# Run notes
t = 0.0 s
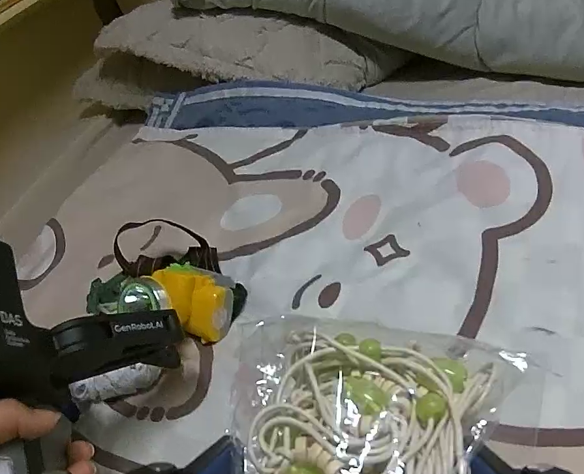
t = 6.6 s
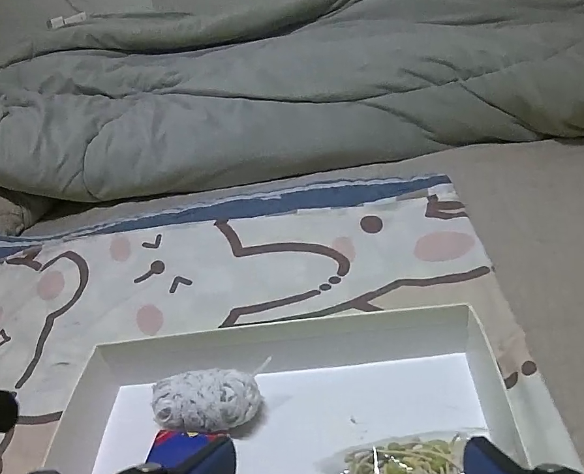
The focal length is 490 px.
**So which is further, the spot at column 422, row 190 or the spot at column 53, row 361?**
spot at column 422, row 190

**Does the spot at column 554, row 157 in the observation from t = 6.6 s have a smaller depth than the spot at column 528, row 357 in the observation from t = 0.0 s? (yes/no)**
no

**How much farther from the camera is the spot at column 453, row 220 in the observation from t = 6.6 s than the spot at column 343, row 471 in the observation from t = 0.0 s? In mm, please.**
384

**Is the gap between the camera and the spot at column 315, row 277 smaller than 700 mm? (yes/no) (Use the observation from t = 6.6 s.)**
yes

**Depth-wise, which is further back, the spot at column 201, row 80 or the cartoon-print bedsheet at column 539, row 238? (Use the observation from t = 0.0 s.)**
spot at column 201, row 80

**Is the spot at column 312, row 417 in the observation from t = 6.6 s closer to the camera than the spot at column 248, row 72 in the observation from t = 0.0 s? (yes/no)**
yes

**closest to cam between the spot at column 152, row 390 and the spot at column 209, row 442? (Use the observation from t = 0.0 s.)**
spot at column 209, row 442

